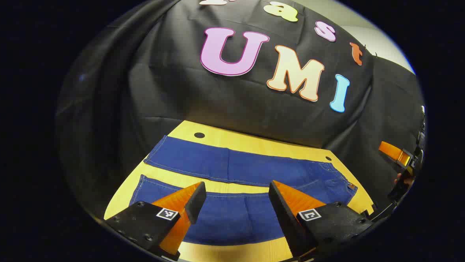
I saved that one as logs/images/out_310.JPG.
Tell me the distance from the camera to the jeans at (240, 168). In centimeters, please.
45.4 cm
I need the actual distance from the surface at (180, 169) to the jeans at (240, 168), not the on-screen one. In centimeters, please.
21.7 cm
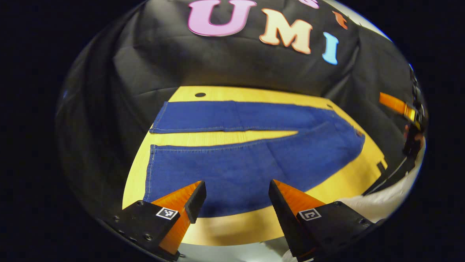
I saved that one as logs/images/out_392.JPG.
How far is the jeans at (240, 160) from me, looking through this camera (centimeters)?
28.6 cm
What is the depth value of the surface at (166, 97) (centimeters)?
66.6 cm
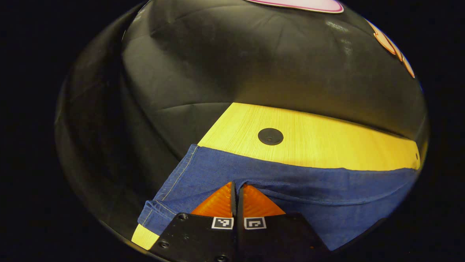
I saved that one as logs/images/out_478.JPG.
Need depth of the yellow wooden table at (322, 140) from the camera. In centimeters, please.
22.1 cm
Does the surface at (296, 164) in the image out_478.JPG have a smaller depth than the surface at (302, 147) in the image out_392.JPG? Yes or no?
yes
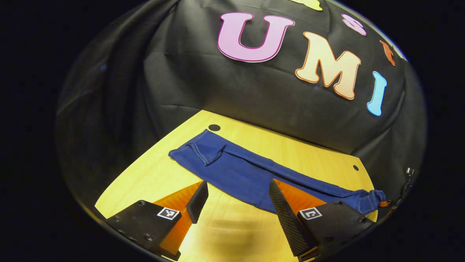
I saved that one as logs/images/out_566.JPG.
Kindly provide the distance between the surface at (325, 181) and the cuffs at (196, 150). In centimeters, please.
49.9 cm
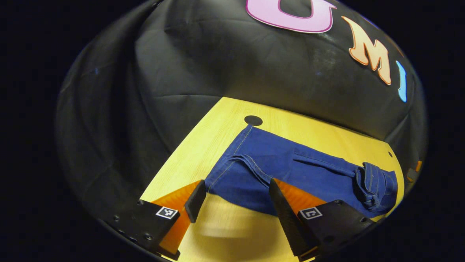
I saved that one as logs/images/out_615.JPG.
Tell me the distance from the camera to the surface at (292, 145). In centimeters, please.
27.6 cm
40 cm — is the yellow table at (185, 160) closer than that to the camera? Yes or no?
yes
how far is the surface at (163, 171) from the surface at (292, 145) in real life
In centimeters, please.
28.5 cm
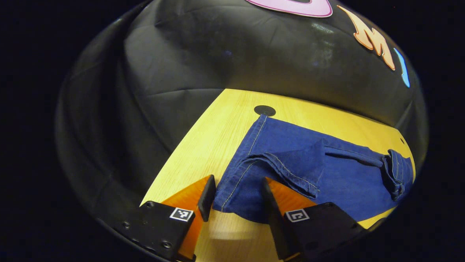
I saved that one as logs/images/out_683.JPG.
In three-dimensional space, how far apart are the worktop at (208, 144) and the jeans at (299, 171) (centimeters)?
14.2 cm
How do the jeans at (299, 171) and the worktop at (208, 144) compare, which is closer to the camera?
the jeans
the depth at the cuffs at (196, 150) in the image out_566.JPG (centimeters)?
41.3 cm
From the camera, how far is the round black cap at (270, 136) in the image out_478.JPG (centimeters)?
24.9 cm
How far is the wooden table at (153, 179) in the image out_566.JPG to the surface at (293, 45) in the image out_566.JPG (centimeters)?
72.0 cm
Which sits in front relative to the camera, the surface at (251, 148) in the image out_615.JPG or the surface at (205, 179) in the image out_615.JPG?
the surface at (205, 179) in the image out_615.JPG
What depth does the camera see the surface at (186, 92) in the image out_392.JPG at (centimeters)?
60.1 cm
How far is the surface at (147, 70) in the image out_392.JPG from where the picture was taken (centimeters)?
51.4 cm
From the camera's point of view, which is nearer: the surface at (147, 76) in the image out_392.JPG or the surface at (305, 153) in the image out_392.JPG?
the surface at (305, 153) in the image out_392.JPG
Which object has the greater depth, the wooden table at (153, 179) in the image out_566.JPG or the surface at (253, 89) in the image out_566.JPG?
the surface at (253, 89) in the image out_566.JPG
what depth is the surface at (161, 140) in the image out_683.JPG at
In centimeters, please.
53.6 cm
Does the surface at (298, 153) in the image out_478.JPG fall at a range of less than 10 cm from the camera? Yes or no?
no
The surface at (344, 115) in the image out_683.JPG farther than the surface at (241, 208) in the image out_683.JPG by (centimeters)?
20.8 cm
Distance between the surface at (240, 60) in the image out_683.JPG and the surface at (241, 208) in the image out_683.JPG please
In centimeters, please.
40.3 cm
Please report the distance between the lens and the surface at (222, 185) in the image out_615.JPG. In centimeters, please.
18.2 cm
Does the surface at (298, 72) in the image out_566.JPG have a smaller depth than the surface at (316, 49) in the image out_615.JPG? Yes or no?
no
